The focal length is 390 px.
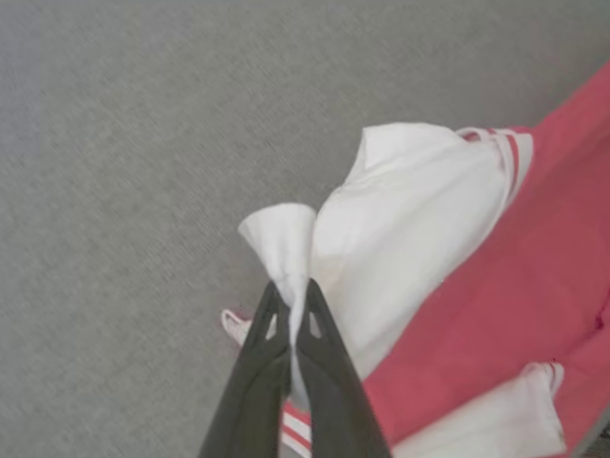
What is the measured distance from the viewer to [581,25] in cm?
29.5

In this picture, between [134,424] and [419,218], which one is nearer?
[419,218]

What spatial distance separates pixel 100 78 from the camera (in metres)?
0.217

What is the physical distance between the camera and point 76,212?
0.197 meters

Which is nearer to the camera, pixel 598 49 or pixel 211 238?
pixel 211 238

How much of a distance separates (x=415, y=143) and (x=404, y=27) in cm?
16.4

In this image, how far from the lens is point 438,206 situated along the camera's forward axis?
0.131 meters

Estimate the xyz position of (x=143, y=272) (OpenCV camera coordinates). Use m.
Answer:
(-0.084, 0.022, 0.196)

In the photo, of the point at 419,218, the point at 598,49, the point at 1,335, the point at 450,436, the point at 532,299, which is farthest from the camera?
the point at 598,49

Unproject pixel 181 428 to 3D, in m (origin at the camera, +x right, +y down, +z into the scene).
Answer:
(-0.063, 0.101, 0.186)

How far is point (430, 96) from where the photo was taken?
0.250 m

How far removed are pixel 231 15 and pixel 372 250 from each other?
0.191 meters

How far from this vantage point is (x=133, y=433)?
0.181m

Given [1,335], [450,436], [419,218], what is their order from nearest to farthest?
1. [419,218]
2. [1,335]
3. [450,436]

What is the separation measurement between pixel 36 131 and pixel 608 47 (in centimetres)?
39.6

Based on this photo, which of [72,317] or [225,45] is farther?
[225,45]

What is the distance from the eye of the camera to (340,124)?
23.4cm

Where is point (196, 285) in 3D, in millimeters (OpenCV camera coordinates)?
(-57, 30, 200)

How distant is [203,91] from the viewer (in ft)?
0.734

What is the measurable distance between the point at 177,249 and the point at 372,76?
15.7cm

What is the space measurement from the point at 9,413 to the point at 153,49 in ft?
0.685

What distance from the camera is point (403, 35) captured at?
10.07 inches

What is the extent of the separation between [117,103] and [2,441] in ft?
0.600
